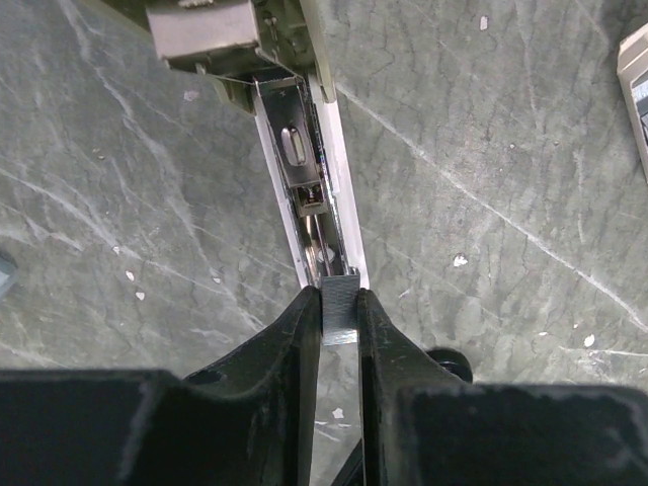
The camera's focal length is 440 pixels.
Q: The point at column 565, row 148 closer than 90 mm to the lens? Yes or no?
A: no
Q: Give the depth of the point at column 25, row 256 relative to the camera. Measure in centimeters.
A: 19.2 cm
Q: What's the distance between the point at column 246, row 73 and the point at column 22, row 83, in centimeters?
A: 10.4 cm
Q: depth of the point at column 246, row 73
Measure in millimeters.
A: 104 mm
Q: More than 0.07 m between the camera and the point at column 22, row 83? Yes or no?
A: yes
